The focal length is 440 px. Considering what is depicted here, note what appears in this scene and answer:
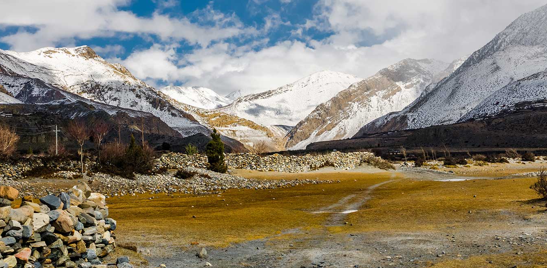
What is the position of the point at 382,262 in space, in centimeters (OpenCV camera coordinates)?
(277, 325, 1103)

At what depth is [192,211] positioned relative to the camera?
78.5 feet

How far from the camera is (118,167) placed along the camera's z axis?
42.9 metres

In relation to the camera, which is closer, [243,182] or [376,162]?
[243,182]

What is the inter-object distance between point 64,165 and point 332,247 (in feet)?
116

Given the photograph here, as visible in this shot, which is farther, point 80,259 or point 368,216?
point 368,216

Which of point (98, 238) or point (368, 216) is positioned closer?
point (98, 238)

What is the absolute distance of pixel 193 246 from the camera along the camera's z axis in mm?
14125

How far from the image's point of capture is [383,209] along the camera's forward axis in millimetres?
21206

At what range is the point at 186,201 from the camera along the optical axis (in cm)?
2975

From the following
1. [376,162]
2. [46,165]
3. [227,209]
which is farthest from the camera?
[376,162]

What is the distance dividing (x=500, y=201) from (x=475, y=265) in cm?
1172

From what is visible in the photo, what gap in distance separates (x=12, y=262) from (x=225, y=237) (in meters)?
7.94

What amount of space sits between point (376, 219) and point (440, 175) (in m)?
31.8

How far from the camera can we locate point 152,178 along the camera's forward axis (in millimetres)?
41831

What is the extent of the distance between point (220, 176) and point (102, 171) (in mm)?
11862

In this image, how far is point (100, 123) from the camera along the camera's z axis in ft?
215

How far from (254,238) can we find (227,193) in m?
20.1

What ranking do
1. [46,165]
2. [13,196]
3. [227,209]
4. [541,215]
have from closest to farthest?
[13,196] → [541,215] → [227,209] → [46,165]

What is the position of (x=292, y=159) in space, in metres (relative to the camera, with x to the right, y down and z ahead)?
(2.85, 3.83, 65.43)

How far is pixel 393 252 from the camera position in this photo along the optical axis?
39.6ft

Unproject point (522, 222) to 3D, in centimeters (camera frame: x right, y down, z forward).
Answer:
(860, 308, 1467)

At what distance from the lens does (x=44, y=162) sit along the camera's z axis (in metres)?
42.2
